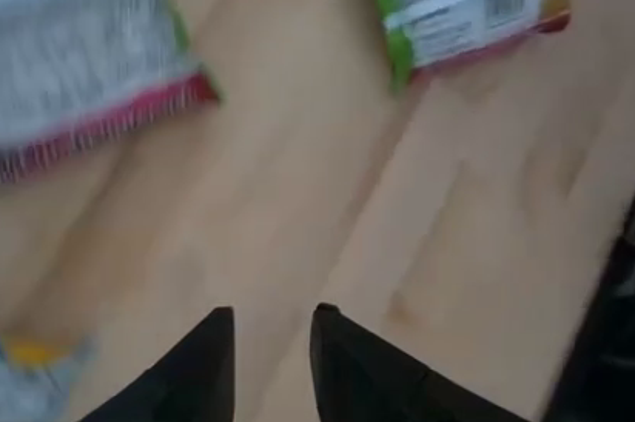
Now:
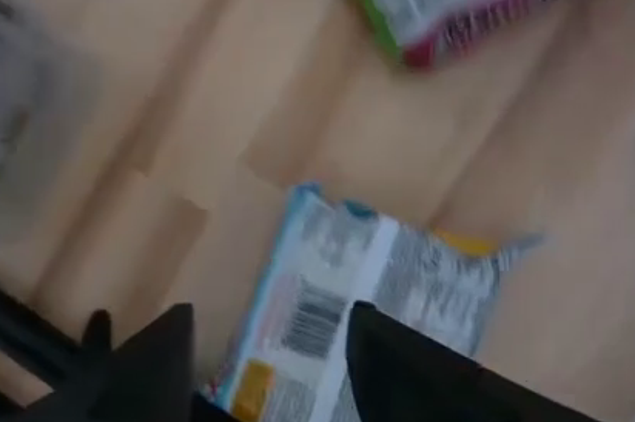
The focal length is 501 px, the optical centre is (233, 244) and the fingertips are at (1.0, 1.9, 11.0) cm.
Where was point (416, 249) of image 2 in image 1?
out of view
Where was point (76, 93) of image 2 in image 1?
out of view
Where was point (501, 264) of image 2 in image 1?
[59, 374]
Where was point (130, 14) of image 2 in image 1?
out of view
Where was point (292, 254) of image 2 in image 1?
out of view
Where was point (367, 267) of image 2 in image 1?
out of view
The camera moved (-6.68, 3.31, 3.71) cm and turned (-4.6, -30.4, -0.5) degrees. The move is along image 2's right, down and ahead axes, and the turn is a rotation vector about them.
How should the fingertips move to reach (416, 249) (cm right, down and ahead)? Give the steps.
In image 1: out of view, so can't triangulate
Estimated depth ~ 21.3 cm
Right of the camera = (x - centre x) * depth / focal length = (416 - 233) * 21.3 / 501 = 7.8 cm
Down from the camera = (y - centre y) * depth / focal length = (249 - 244) * 21.3 / 501 = 0.2 cm
From the fingertips = (right, down, depth) - fingertips = (7.8, 0.2, 21.3) - (1.0, 1.9, 11.0) = (6.8, -1.7, 10.3) cm
If I closed now, would that point be between the fingertips? no
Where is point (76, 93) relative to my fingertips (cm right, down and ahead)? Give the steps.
In image 1: out of view, so can't triangulate
Estimated depth ~ 26.8 cm
Right of the camera = (x - centre x) * depth / focal length = (76 - 233) * 26.8 / 501 = -8.4 cm
Down from the camera = (y - centre y) * depth / focal length = (93 - 244) * 26.8 / 501 = -8.1 cm
From the fingertips = (right, down, depth) - fingertips = (-8.4, -8.1, 26.8) - (1.0, 1.9, 11.0) = (-9.4, -10.0, 15.8) cm
If I closed now, would that point be between the fingertips? no
